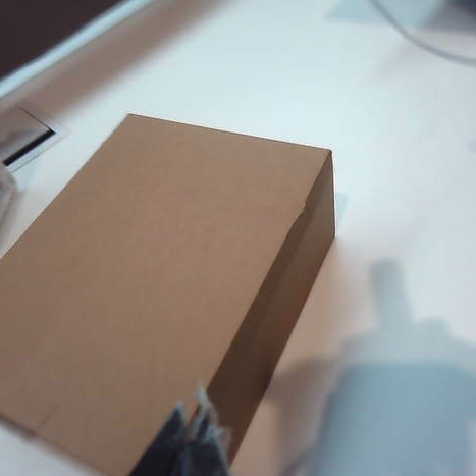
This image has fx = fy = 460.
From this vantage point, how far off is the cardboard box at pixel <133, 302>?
around 0.255 m
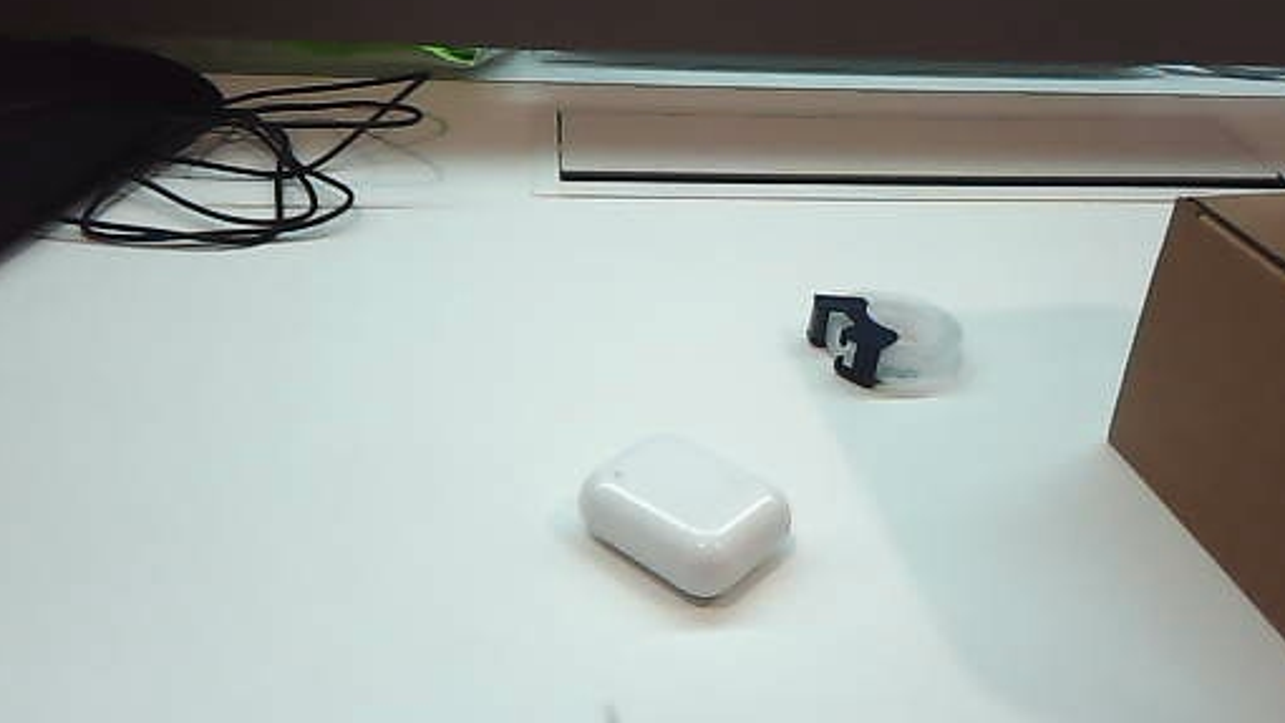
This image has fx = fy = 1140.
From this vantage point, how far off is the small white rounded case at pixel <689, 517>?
around 0.309 m
